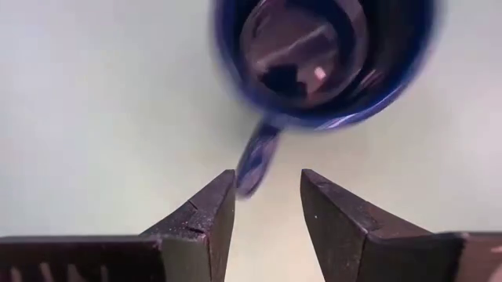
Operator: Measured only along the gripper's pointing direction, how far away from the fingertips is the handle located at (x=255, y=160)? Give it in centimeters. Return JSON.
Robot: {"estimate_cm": 4.6}
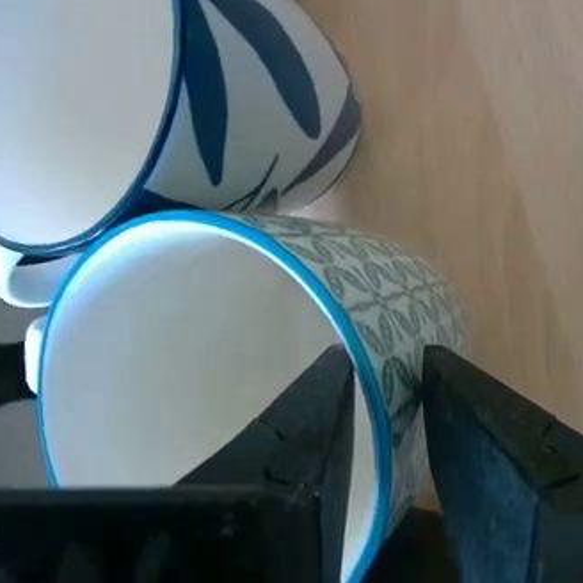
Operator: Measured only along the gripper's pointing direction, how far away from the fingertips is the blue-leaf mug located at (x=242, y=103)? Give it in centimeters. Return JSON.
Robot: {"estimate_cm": 2.8}
